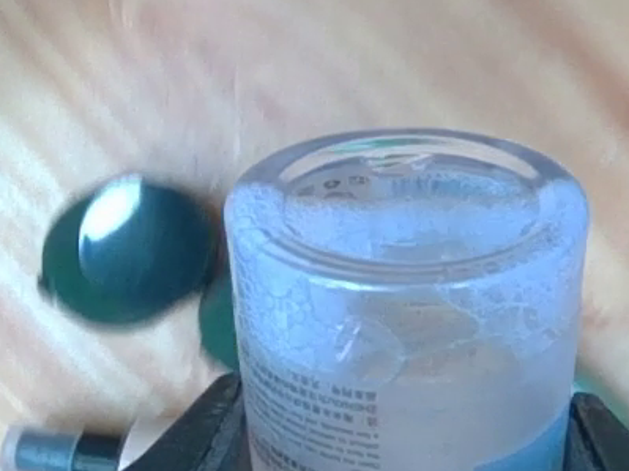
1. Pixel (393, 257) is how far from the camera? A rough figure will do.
about 11 cm
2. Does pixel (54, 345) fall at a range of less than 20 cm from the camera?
no
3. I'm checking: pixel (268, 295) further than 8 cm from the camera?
yes
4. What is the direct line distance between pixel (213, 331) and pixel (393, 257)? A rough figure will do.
about 27 cm
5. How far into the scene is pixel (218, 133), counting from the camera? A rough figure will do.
about 38 cm
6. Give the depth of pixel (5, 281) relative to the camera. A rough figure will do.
about 39 cm
